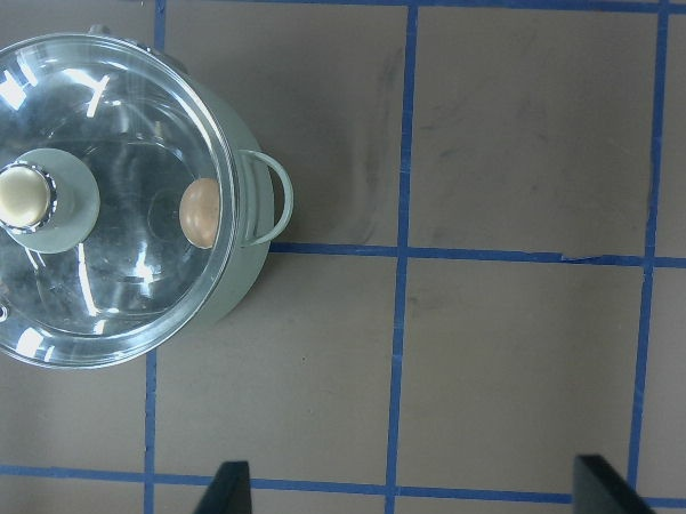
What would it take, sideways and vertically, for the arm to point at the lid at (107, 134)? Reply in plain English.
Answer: Move the gripper 23.7 centimeters left and 15.1 centimeters up.
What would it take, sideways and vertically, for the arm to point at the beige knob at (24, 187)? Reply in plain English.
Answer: Move the gripper 21.6 centimeters left and 9.5 centimeters up.
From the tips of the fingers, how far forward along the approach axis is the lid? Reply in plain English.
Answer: 30.9 centimeters along the approach axis.
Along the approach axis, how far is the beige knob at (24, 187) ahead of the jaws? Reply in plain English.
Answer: About 16.2 centimeters along the axis.
